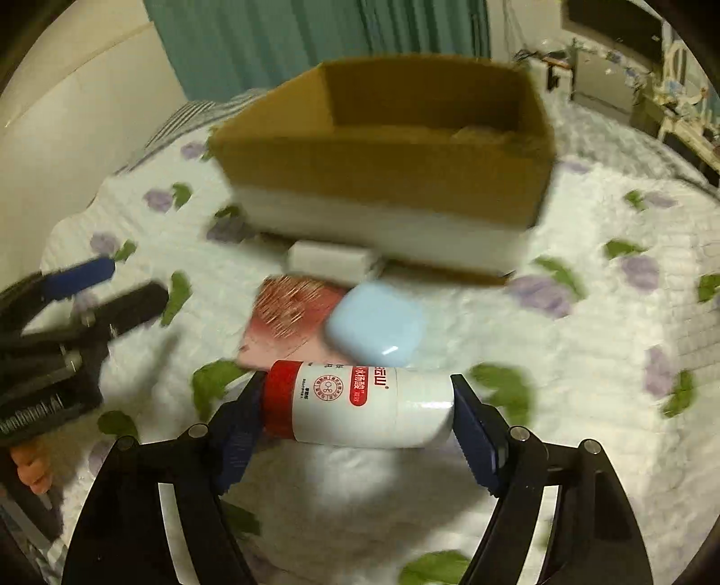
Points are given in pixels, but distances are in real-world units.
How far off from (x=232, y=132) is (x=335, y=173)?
0.11 metres

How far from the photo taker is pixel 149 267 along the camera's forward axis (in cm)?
21.1

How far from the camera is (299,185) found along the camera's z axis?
15.2cm

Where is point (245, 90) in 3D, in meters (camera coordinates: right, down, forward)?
(-0.535, -0.989, 0.931)

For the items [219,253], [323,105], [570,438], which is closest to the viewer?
[570,438]

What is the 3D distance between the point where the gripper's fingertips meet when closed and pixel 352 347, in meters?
0.02

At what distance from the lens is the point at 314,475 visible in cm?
12.1

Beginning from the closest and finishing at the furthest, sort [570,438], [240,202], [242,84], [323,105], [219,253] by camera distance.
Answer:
1. [570,438]
2. [240,202]
3. [219,253]
4. [323,105]
5. [242,84]

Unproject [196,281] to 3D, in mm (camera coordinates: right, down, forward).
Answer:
(-131, -17, 195)

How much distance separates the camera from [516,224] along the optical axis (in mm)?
121

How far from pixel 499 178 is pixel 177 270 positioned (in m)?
0.24

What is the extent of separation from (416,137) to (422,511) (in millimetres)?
172

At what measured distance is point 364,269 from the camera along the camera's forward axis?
172mm

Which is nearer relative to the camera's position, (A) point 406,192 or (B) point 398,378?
(B) point 398,378

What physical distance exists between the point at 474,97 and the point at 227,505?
382 mm

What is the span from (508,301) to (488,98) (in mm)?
203

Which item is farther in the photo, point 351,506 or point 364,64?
point 364,64

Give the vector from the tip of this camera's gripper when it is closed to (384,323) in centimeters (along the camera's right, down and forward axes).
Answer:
(1.2, -2.5, 1.9)

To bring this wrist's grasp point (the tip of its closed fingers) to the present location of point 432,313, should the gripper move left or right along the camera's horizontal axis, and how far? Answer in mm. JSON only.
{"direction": "right", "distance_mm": 44}

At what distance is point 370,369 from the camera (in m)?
0.11

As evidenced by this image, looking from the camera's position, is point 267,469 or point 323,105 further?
point 323,105

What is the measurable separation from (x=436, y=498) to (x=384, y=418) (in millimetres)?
58

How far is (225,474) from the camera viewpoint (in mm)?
63

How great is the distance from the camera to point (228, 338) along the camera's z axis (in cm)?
16.9

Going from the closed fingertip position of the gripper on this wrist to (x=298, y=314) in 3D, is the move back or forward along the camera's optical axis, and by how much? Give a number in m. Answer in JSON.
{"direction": "forward", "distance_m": 0.042}

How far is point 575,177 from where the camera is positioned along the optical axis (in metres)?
0.21

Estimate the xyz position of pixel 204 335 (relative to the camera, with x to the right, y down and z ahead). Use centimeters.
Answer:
(-10.7, 2.3, 17.0)
